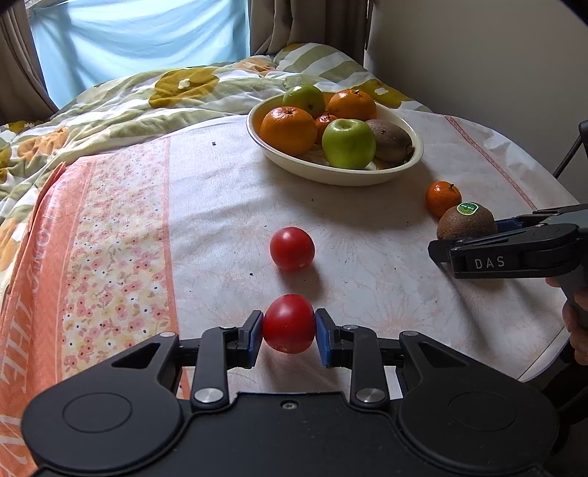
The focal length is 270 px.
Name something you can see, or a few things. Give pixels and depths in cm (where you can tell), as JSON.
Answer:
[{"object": "red tomato", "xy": [289, 324], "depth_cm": 13.5}, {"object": "wall", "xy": [496, 55]}, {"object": "flowered quilt", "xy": [129, 99], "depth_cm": 75.7}, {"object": "small mandarin", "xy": [443, 198], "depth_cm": 22.6}, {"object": "cream bowl", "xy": [331, 173], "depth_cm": 22.6}]

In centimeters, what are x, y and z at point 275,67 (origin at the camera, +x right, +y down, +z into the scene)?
(-6.4, -82.5, 100.3)

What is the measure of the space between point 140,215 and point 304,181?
0.16m

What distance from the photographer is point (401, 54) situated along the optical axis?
93.3cm

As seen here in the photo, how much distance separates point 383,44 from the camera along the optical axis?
1.00 metres

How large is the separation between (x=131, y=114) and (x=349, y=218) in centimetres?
85.2

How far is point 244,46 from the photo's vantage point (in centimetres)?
113.0

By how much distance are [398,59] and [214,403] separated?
1.42 meters

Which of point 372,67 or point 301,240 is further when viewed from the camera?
point 372,67

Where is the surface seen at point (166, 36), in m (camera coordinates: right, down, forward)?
(-0.629, -1.112, 0.951)

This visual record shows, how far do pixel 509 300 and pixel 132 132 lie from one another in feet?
2.88

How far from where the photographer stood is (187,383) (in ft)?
0.48

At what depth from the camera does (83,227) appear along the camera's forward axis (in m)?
0.22

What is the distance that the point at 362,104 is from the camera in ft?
0.92

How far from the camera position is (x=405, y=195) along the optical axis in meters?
0.26

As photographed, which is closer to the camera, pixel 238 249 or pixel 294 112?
pixel 238 249

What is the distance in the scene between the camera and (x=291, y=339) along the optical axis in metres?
0.14

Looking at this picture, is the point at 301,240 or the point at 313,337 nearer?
the point at 313,337
